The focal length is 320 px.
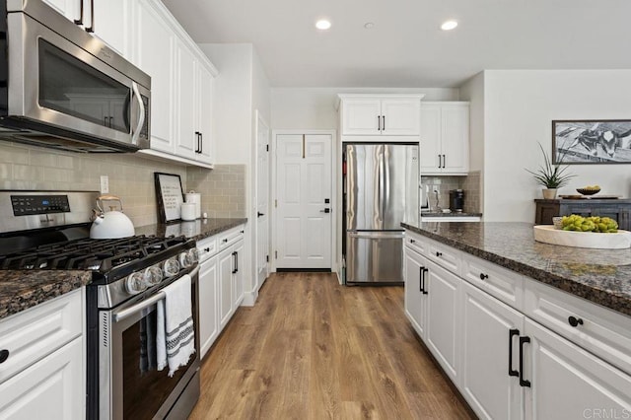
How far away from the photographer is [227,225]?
2.53 metres

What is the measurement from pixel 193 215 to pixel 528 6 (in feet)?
11.3

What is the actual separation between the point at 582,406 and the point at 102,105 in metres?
2.01

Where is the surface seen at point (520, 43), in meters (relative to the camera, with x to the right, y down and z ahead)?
(2.18, -1.77, 3.37)

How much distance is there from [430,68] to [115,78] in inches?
144

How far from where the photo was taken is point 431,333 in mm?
2043

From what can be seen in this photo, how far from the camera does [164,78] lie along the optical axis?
213 centimetres

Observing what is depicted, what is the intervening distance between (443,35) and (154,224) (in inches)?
128

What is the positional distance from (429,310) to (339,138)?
269 cm

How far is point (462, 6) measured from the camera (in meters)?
2.68

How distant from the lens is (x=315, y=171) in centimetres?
467

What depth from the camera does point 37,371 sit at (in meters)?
0.79

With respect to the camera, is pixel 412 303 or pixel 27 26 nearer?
pixel 27 26

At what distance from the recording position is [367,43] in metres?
3.32

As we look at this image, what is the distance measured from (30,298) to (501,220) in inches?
176

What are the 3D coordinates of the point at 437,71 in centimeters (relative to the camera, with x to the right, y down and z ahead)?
(157, -179, 408)

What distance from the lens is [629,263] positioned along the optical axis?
106 cm

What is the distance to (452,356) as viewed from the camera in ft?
5.62

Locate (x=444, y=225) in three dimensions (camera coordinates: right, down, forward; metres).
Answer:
(1.00, 0.12, 2.47)

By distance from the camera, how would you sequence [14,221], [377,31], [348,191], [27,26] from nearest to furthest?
[27,26]
[14,221]
[377,31]
[348,191]

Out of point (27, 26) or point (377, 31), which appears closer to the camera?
point (27, 26)

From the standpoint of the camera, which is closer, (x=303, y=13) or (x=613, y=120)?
(x=303, y=13)

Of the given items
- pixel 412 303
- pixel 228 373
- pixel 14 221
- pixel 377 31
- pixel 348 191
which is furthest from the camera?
pixel 348 191
